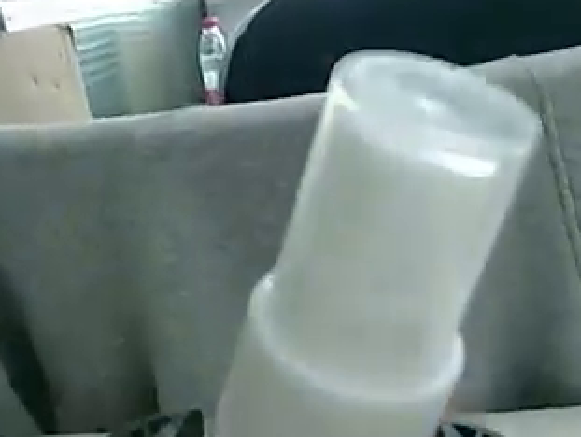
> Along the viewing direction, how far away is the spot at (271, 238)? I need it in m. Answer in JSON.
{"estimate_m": 0.46}
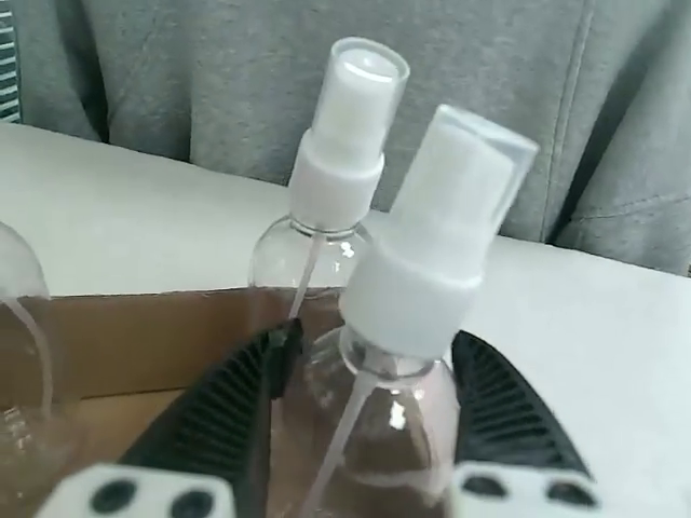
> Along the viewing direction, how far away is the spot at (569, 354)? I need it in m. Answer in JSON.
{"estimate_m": 0.25}
